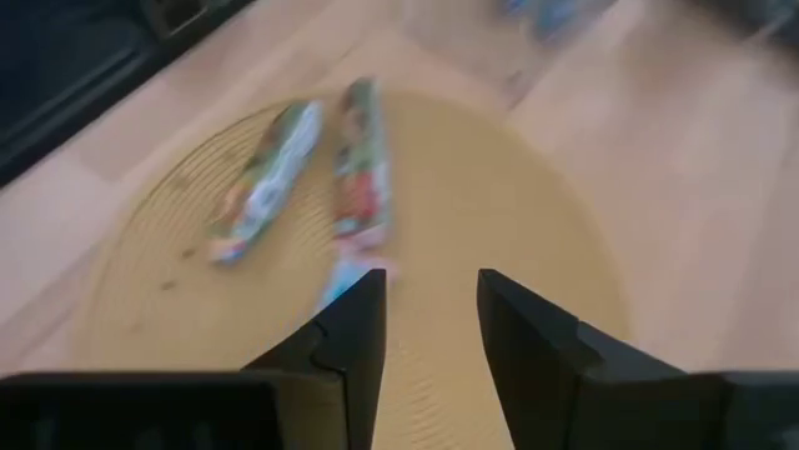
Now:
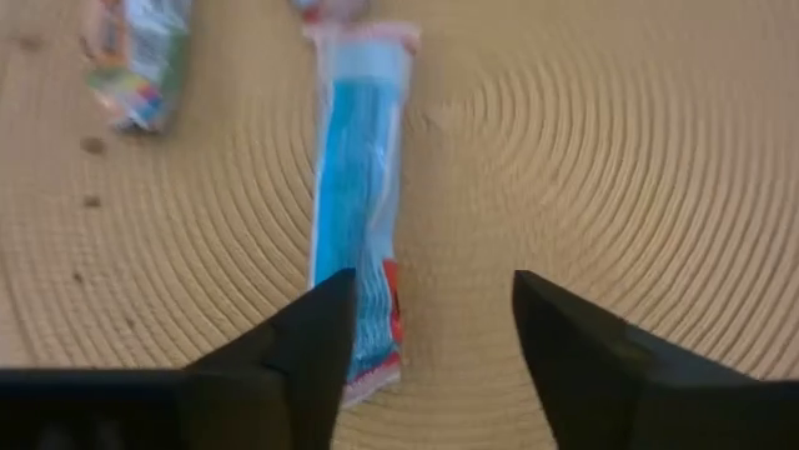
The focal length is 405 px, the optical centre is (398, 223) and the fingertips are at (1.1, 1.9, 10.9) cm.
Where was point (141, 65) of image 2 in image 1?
[241, 231]
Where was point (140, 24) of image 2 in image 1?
[252, 210]
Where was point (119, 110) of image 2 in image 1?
[217, 250]
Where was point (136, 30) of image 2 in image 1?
[248, 213]
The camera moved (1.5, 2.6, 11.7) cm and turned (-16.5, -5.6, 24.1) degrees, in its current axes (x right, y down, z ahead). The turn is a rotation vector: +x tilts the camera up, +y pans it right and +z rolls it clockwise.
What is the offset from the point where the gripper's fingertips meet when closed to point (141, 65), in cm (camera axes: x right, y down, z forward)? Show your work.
Match in image 1: (241, 231)
Lens distortion: small
Without the rotation = (241, 231) rotated by (16.5, 5.6, -24.1) degrees = (275, 172)
Disparity in x = 275 - 141 = 134 px
Pixels from centre = 275 - 398 = -123 px
Depth = (focal length * move right - pixels from centre * move ahead) / disparity = (405 * 1.5 - (-123) * 11.7) / 134 = (607.5 - (-1439.1)) / 134 = 2046.6 / 134 = 15.3 cm
Right of the camera = (x - centre x) * depth / focal length = (141 - 398) * 15.3 / 405 = -9.7 cm
Down from the camera = (y - centre y) * depth / focal length = (65 - 223) * 15.3 / 405 = -6.0 cm
Offset = (right, down, depth) - fingertips = (-9.7, -6.0, 15.3) - (1.1, 1.9, 10.9) = (-10.8, -7.9, 4.4) cm
Between the fingers? no
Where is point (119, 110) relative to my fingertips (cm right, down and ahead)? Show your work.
Match in image 1: (217, 250)
Lens distortion: small
Without the rotation = (217, 250) rotated by (16.5, 5.6, -24.1) degrees = (264, 198)
Disparity in x = 264 - 119 = 145 px
Pixels from centre = 264 - 398 = -134 px
Depth = (focal length * move right - pixels from centre * move ahead) / disparity = (405 * 1.5 - (-134) * 11.7) / 145 = (607.5 - (-1567.8)) / 145 = 2175.3 / 145 = 15.0 cm
Right of the camera = (x - centre x) * depth / focal length = (119 - 398) * 15.0 / 405 = -10.3 cm
Down from the camera = (y - centre y) * depth / focal length = (110 - 223) * 15.0 / 405 = -4.2 cm
Offset = (right, down, depth) - fingertips = (-10.3, -4.2, 15.0) - (1.1, 1.9, 10.9) = (-11.4, -6.1, 4.1) cm
Between the fingers? no
